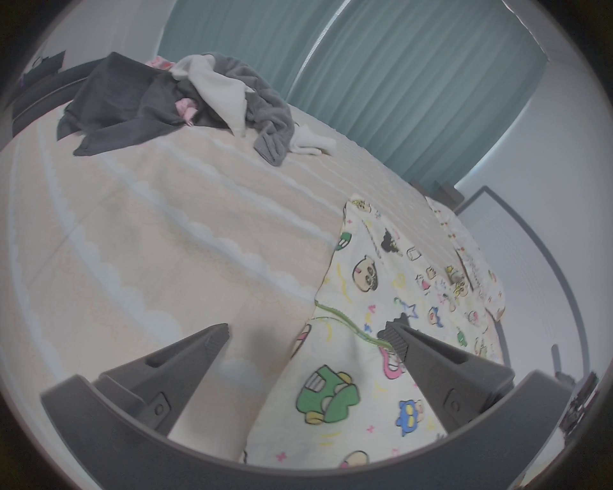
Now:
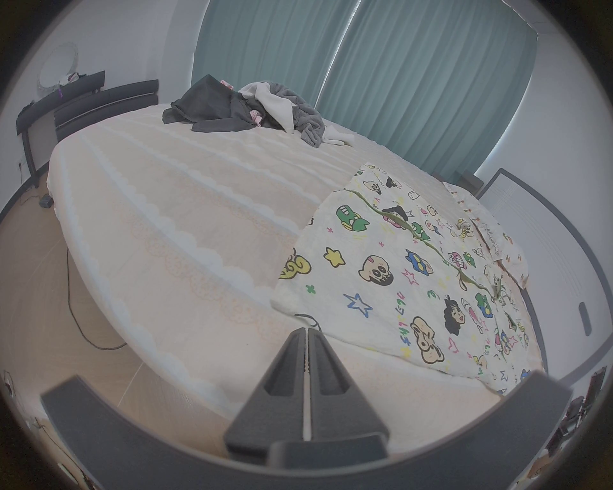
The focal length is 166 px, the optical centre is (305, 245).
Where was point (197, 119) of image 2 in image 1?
[91, 127]
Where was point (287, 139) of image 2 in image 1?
[226, 152]
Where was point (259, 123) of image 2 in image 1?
[189, 121]
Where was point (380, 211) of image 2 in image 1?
[375, 338]
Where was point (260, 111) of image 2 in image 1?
[194, 100]
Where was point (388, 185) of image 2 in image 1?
[385, 248]
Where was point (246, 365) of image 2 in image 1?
out of view
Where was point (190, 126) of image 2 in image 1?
[78, 143]
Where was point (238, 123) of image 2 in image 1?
[148, 128]
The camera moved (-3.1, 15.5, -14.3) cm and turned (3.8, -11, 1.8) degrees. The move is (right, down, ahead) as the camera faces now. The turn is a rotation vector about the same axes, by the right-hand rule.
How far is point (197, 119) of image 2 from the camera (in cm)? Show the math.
Same point in image 1: (91, 127)
Lens distortion: too large to triangulate
Depth ≈ 30.0 cm
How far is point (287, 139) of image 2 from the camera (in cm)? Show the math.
Same point in image 1: (226, 152)
Lens distortion: too large to triangulate
Depth ≈ 38.5 cm
